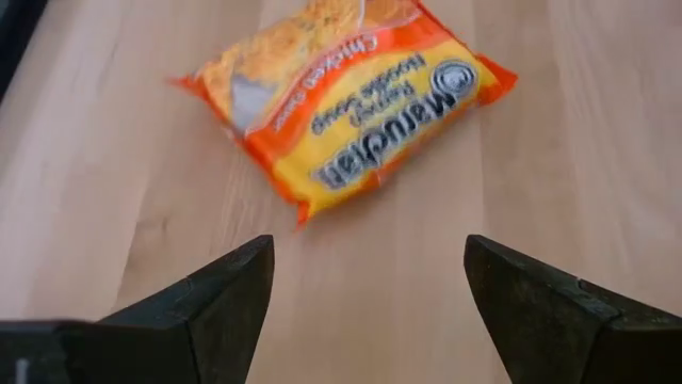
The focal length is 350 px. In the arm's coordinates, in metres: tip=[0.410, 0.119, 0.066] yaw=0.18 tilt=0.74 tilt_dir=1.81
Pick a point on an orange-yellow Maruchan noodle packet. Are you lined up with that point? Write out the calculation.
Orange-yellow Maruchan noodle packet: pixel (335, 90)
Where the gripper would land if lowered straight down: (372, 284)
Gap right in the image ≈ -0.016 m
Gap up in the image ≈ 0.088 m
Image right, in the arm's axes = (cos(yaw), sin(yaw)) = (cos(0.18), sin(0.18)) = (0.984, 0.179)
Image up, in the arm's axes = (-sin(yaw), cos(yaw)) = (-0.179, 0.984)
Move = gap right × image right + gap up × image up = -0.016 × (0.984, 0.179) + 0.088 × (-0.179, 0.984) = (-0.031, 0.084) m
New position = tip + move = (0.410, 0.119) + (-0.031, 0.084) = (0.379, 0.203) m
Distance to move = √((-0.031)² + 0.084²) = 0.090 m
Lined up (within 0.02 m)? 0.090 ≥ 0.02, so no
